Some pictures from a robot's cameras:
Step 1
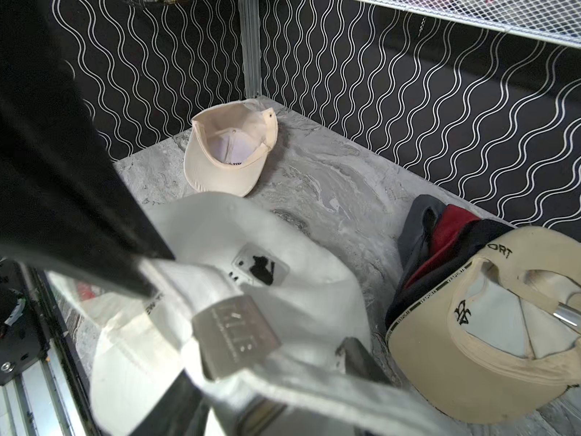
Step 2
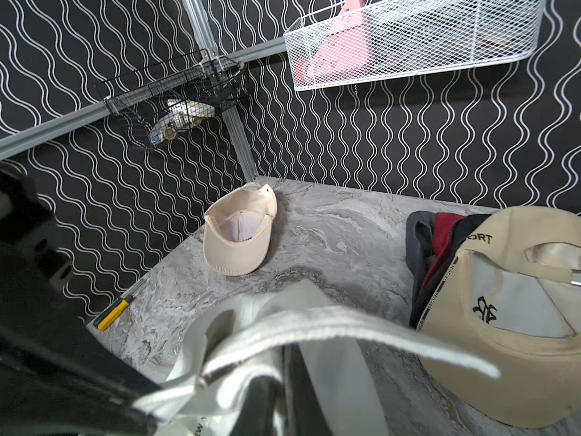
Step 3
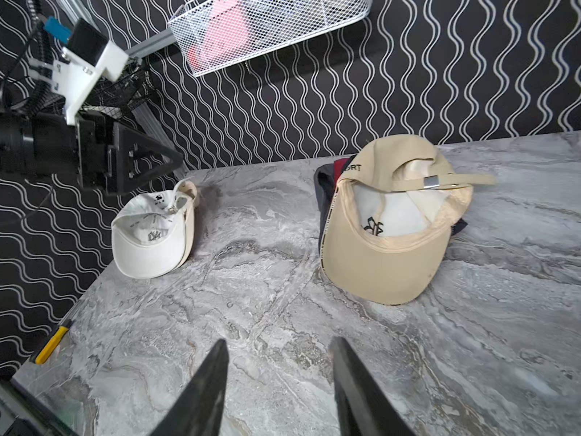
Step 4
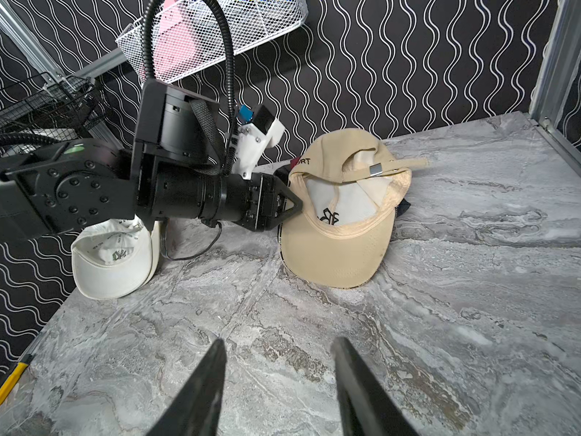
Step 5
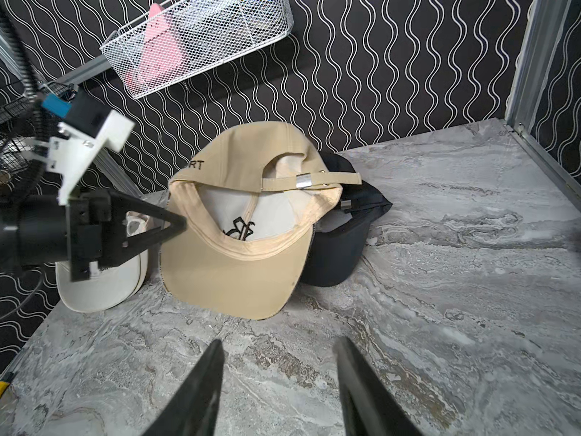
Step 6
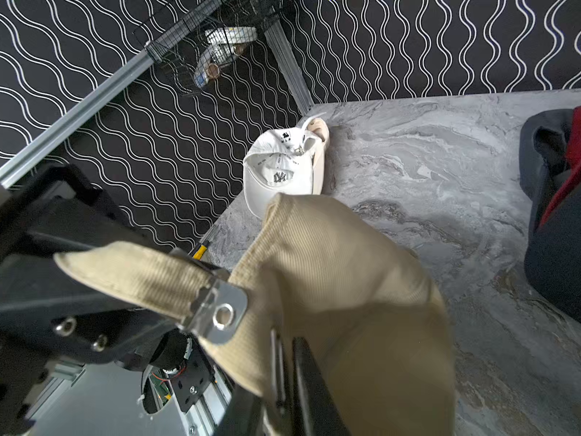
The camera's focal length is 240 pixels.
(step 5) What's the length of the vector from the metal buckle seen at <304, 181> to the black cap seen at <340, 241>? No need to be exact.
116 mm.
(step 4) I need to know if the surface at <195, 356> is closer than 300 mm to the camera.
No.
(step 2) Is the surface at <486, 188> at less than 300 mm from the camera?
No.
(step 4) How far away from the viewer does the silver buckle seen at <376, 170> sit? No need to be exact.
432 mm.
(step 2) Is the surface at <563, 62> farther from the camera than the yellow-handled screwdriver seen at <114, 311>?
No.
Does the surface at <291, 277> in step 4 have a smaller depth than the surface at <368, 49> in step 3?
Yes.
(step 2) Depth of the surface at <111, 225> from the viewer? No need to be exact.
667 mm.
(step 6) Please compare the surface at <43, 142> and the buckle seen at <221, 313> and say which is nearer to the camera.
The buckle seen at <221, 313>.
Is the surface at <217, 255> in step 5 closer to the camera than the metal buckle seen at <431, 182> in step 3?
Yes.
